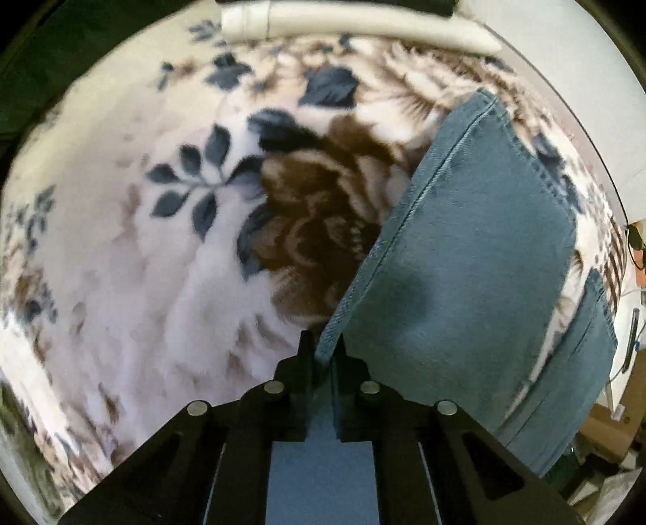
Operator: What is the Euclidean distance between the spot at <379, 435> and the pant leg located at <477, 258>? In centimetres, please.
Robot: About 11.7 cm apart.
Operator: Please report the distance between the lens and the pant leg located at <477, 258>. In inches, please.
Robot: About 5.1 in.
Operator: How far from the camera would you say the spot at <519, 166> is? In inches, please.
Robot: Looks like 5.0 in.
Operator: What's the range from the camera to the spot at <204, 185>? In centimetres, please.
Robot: 15.3 cm from the camera.
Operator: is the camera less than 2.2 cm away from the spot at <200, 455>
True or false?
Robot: False.
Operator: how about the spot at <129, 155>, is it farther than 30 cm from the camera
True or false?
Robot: False.
